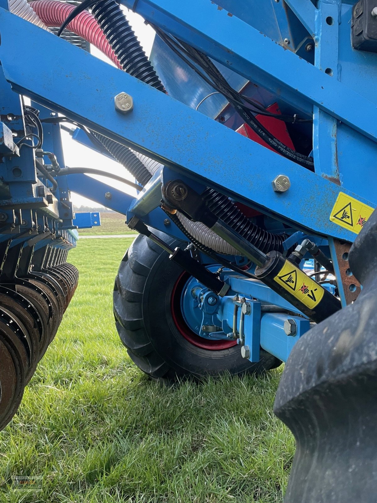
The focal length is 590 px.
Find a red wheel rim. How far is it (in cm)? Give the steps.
Pixel: (184, 325)
Edge pixels: (172, 291), (212, 350)
Size in pixels = sqrt((212 - 172)**2 + (350 - 291)**2) = 71 px
Physical size ~ 42.5 cm
Depth = focal length * physical size / size in pixels = 590 * 42.5 / 71 = 353.2 cm
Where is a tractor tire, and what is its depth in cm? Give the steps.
Pixel: (166, 320)
Edge pixels: (120, 263), (214, 374)
Size in pixels = sqrt((214 - 120)**2 + (374 - 263)**2) = 145 px
Physical size ~ 83.5 cm
Depth = focal length * physical size / size in pixels = 590 * 83.5 / 145 = 339.8 cm
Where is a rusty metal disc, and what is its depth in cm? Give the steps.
Pixel: (41, 309)
Edge pixels: (30, 283), (45, 351)
Size in pixels = sqrt((45 - 30)**2 + (351 - 283)**2) = 70 px
Physical size ~ 39.9 cm
Depth = focal length * physical size / size in pixels = 590 * 39.9 / 70 = 336.3 cm
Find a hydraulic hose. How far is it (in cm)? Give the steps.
Pixel: (97, 172)
Edge pixels: (61, 170), (139, 185)
Size in pixels = sqrt((139 - 61)**2 + (185 - 170)**2) = 79 px
Physical size ~ 47.2 cm
Depth = focal length * physical size / size in pixels = 590 * 47.2 / 79 = 352.5 cm
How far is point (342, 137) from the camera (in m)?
2.22
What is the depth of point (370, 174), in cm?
223.9
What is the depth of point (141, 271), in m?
3.30
